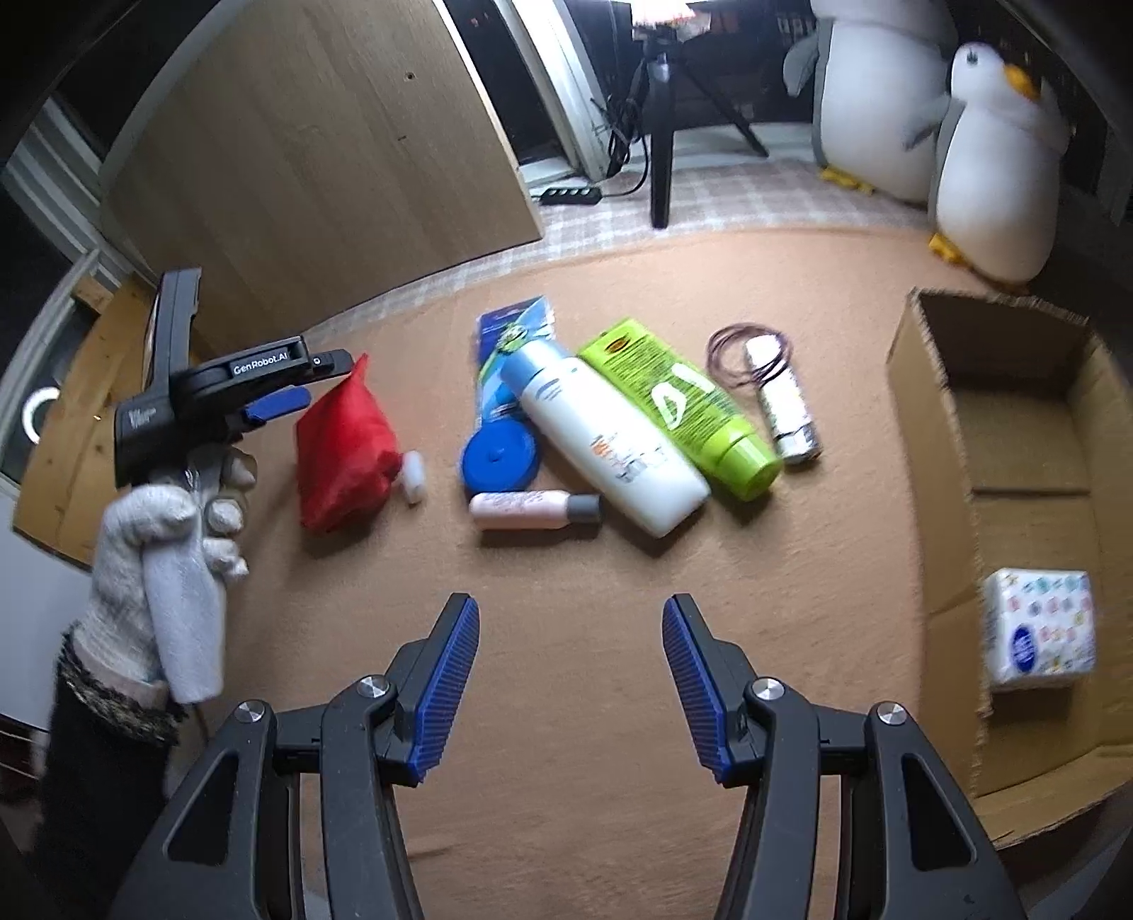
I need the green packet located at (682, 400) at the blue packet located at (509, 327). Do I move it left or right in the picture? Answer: left
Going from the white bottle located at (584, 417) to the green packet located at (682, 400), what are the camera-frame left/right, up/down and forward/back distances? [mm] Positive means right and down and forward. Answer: 55, -11, 3
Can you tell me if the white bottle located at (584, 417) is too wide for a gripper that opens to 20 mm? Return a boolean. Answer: true
